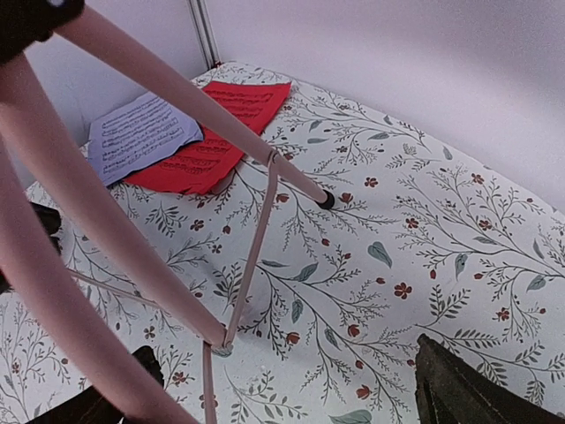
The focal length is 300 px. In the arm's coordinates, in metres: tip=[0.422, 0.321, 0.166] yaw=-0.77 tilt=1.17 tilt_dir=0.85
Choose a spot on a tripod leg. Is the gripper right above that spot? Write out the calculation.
Tripod leg: pixel (93, 33)
Where the gripper would land: (312, 402)
Offset right in the picture: about -0.054 m
Offset up in the picture: about 0.076 m
Picture right, in the arm's axes = (cos(yaw), sin(yaw)) = (cos(-0.77), sin(-0.77)) = (0.718, -0.696)
Picture up, in the arm's axes = (-sin(yaw), cos(yaw)) = (0.696, 0.718)
Move = offset right * picture right + offset up * picture up = -0.054 * (0.718, -0.696) + 0.076 * (0.696, 0.718) = (0.014, 0.092) m
Goal = tip + move = (0.422, 0.321) + (0.014, 0.092) = (0.436, 0.413) m
Length of the move = sqrt(0.014^2 + 0.092^2) = 0.093 m
Lined up (within 0.02 m)? 0.093 >= 0.02, so no
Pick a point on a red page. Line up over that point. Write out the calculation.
Red page: pixel (199, 165)
Where the gripper would land: (312, 402)
Offset right in the picture: about -0.140 m
Offset up in the picture: about 0.302 m
Picture right, in the arm's axes = (cos(yaw), sin(yaw)) = (cos(-0.77), sin(-0.77)) = (0.718, -0.696)
Picture up, in the arm's axes = (-sin(yaw), cos(yaw)) = (0.696, 0.718)
Move = offset right * picture right + offset up * picture up = -0.140 * (0.718, -0.696) + 0.302 * (0.696, 0.718) = (0.110, 0.314) m
Goal = tip + move = (0.422, 0.321) + (0.110, 0.314) = (0.532, 0.635) m
Length of the move = sqrt(0.110^2 + 0.314^2) = 0.333 m
Lined up already (within 0.02 m)? 0.333 >= 0.02, so no
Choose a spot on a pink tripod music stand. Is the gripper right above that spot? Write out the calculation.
Pink tripod music stand: pixel (32, 128)
Where the gripper would land: (312, 402)
Offset right in the picture: about -0.059 m
Offset up in the picture: about 0.035 m
Picture right, in the arm's axes = (cos(yaw), sin(yaw)) = (cos(-0.77), sin(-0.77)) = (0.718, -0.696)
Picture up, in the arm's axes = (-sin(yaw), cos(yaw)) = (0.696, 0.718)
Move = offset right * picture right + offset up * picture up = -0.059 * (0.718, -0.696) + 0.035 * (0.696, 0.718) = (-0.018, 0.066) m
Goal = tip + move = (0.422, 0.321) + (-0.018, 0.066) = (0.404, 0.387) m
Length of the move = sqrt((-0.018)^2 + 0.066^2) = 0.068 m
Lined up (within 0.02 m)? 0.068 >= 0.02, so no
